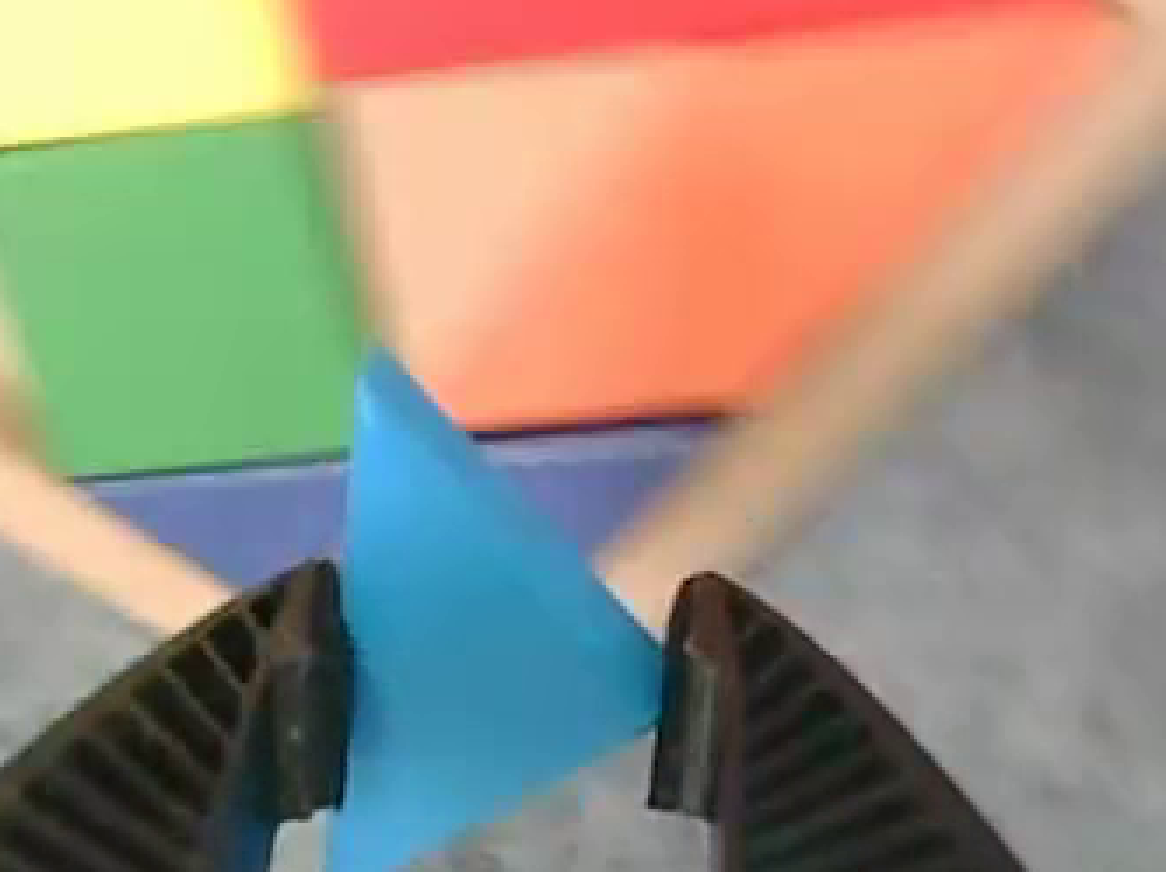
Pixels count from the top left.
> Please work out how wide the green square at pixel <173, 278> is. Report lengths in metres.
0.034 metres
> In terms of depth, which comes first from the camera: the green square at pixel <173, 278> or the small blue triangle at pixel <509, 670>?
the small blue triangle
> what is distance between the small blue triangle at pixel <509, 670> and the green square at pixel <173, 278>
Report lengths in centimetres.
5.4 centimetres
